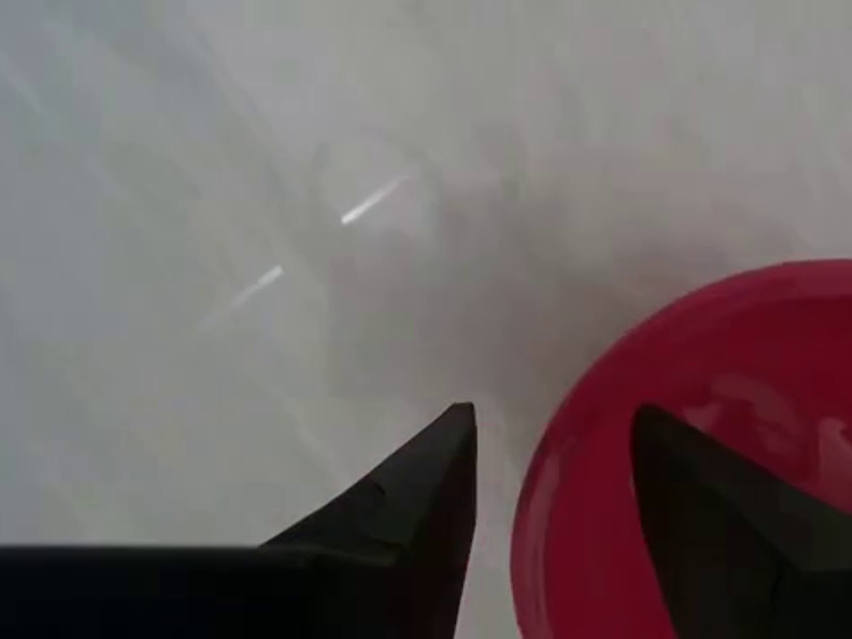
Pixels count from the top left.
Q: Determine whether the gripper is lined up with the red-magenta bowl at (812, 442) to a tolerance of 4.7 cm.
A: nope
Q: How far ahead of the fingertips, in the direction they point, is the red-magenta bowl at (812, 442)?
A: 1.4 cm
